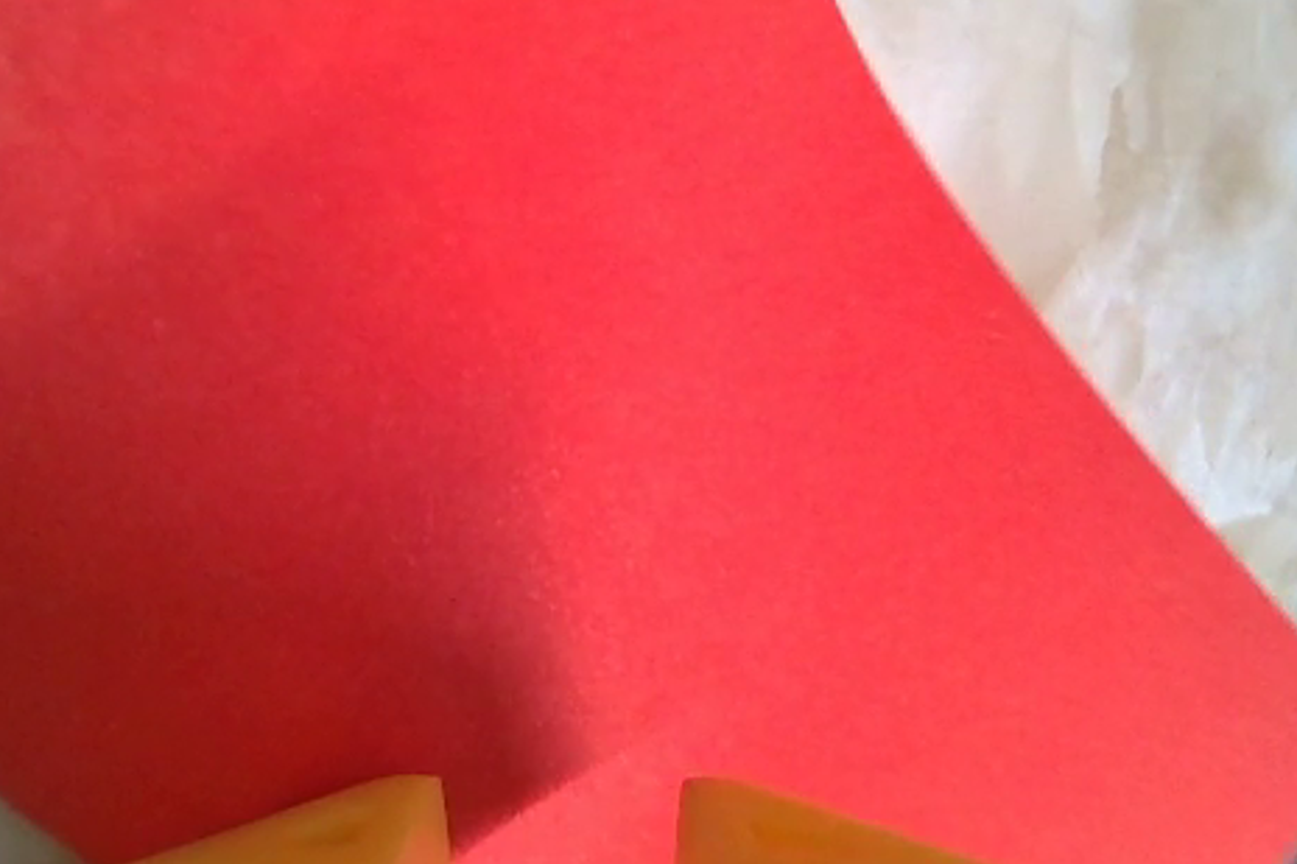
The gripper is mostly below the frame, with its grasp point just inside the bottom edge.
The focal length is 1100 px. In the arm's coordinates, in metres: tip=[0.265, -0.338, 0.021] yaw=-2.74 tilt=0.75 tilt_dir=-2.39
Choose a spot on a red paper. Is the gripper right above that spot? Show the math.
Red paper: at (334, 292)
Where the gripper would land: (509, 795)
Offset right in the picture ≈ -0.015 m
Offset up in the picture ≈ 0.046 m
Picture right, in the arm's axes = (cos(yaw), sin(yaw)) = (cos(-2.74), sin(-2.74)) = (-0.920, -0.391)
Picture up, in the arm's axes = (-sin(yaw), cos(yaw)) = (0.391, -0.920)
Move = offset right × picture right + offset up × picture up = -0.015 × (-0.920, -0.391) + 0.046 × (0.391, -0.920) = (0.032, -0.036) m
Target = tip + move = (0.265, -0.338) + (0.032, -0.036) = (0.297, -0.374) m
Distance to move = √(0.032² + (-0.036)²) = 0.048 m
Lined up (within 0.02 m)? 0.048 ≥ 0.02, so no
